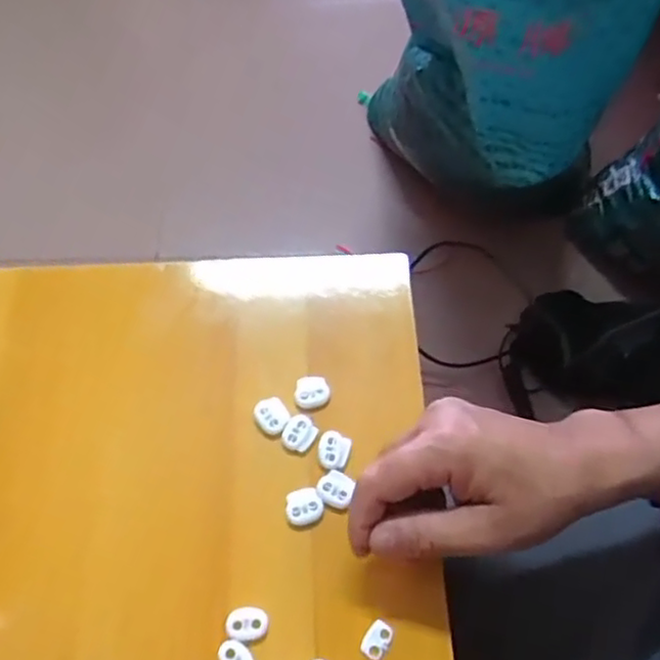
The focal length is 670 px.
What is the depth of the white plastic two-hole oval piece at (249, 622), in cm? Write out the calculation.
Edges: (224, 625), (269, 625)
Actual size ≈ 2.5 cm
Size in pixels = 269 - 224 = 45 px
Distance from the camera = focal length × actual size / size in pixels = 670 × 2.5 / 45 = 37.2 cm
